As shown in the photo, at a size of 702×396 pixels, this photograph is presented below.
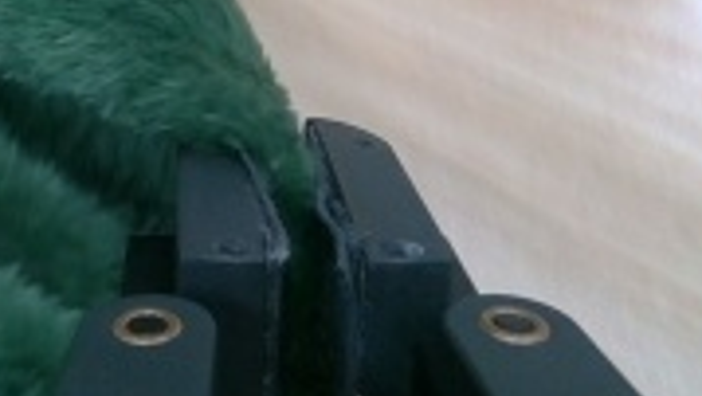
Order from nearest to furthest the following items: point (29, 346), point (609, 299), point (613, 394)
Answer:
point (613, 394) < point (29, 346) < point (609, 299)

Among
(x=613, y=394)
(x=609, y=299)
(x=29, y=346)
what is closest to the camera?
(x=613, y=394)

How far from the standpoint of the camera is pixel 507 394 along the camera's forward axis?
0.214 feet

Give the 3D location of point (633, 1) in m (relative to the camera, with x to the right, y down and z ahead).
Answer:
(0.046, -0.032, 0.147)

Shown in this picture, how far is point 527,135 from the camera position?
13.5cm

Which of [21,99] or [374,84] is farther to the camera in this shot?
[374,84]

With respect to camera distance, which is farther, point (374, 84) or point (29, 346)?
point (374, 84)

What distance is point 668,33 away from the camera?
0.14 metres

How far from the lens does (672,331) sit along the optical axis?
4.84 inches

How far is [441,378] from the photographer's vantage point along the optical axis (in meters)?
0.07

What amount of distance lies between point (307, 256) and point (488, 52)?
2.60 inches

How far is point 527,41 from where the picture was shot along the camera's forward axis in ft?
0.47

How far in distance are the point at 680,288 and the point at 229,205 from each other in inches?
2.78

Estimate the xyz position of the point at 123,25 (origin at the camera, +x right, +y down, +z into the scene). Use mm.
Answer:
(-28, -22, 103)

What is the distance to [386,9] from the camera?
14.4 cm

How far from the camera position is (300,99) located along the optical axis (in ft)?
0.44

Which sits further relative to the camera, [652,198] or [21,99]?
[652,198]

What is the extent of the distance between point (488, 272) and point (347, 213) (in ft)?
0.15

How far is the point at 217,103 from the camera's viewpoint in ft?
0.31

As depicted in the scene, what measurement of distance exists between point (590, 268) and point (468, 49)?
0.130ft

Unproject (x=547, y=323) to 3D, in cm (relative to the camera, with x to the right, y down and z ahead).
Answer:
(1.6, 1.0, 7.5)

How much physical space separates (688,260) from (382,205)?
62 millimetres
